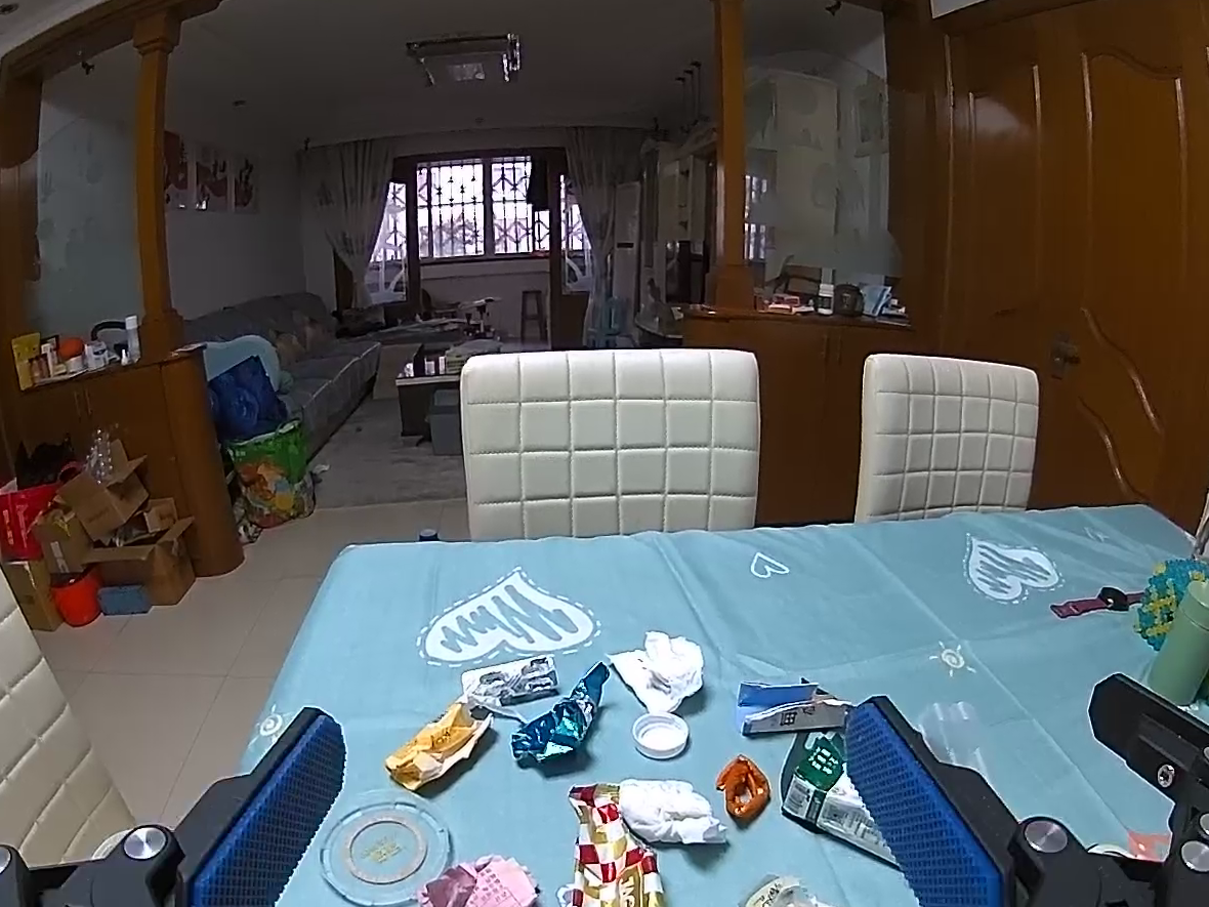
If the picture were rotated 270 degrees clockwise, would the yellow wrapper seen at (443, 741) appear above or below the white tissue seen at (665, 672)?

below

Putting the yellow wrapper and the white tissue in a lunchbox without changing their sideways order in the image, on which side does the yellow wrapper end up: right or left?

left

